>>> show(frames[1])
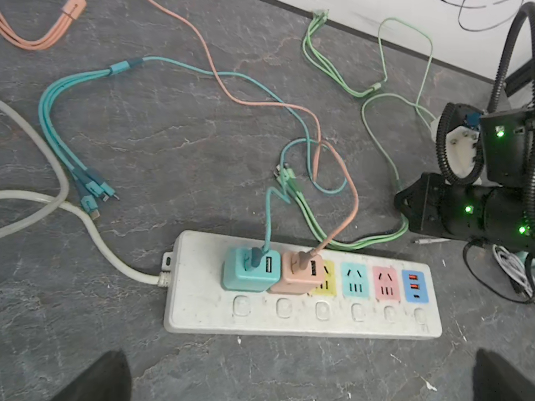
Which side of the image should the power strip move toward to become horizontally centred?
left
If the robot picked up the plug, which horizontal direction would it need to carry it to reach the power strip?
right
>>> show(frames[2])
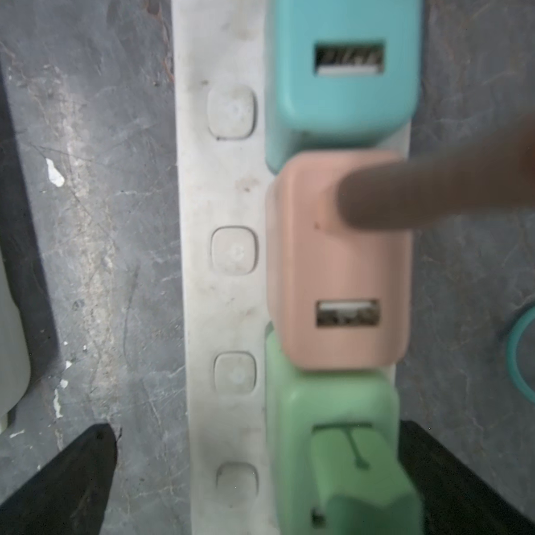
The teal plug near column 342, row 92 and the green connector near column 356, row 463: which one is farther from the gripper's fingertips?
the teal plug
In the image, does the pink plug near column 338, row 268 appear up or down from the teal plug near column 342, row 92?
down
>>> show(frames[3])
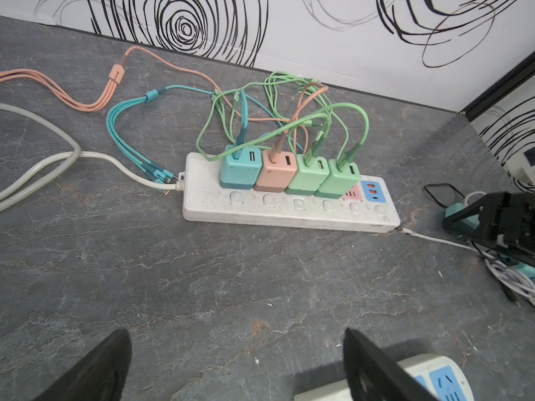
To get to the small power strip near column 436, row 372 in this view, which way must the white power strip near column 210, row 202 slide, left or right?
right
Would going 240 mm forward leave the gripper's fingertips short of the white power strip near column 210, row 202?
no
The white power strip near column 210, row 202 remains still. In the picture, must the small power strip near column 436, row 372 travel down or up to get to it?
up
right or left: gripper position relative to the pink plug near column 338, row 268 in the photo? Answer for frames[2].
left
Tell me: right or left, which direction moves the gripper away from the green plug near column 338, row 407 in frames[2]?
left
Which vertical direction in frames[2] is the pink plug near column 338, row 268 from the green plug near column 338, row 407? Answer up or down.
up
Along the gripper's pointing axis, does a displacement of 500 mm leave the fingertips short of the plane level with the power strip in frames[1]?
no
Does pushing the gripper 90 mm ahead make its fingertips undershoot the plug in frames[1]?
yes
